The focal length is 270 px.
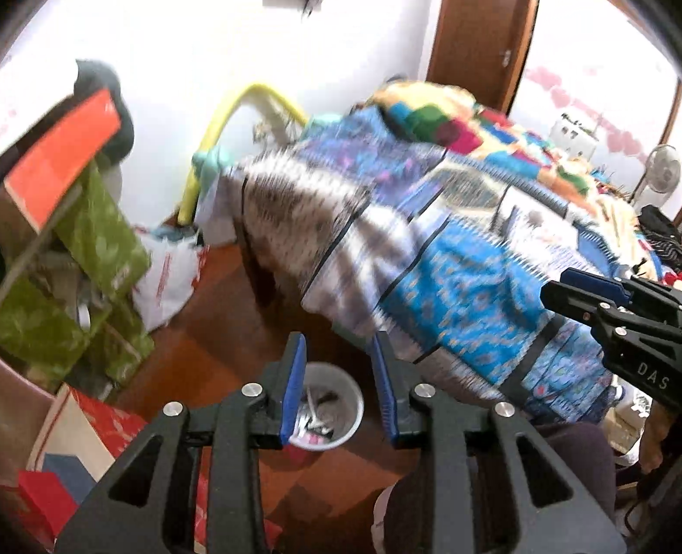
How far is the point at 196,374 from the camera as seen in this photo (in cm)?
64.8

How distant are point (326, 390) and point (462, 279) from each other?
0.43 m

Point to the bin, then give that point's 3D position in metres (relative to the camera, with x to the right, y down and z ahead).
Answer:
(348,394), at (0.016, 0.251, 0.534)

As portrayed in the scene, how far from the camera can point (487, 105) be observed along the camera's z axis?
202.5 cm

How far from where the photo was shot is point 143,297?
64.3 cm

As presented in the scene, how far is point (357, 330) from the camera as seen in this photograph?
0.44 meters

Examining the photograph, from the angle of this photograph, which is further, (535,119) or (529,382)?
(535,119)

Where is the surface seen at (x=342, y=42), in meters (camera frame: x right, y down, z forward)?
(0.010, -1.353, 1.103)

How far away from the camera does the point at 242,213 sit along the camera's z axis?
0.46m

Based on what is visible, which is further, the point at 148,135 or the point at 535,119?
the point at 535,119

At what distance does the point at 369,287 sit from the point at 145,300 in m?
0.68

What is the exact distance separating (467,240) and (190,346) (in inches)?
30.29

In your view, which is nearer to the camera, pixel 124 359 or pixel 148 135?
pixel 124 359

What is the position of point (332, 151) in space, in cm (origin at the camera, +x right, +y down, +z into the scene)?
(-1.5, -23.0, 45.3)

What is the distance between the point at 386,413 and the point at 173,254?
31.52 inches

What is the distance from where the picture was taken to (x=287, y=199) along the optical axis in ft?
1.29

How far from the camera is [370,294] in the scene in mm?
396

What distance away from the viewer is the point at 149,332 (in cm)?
69.1
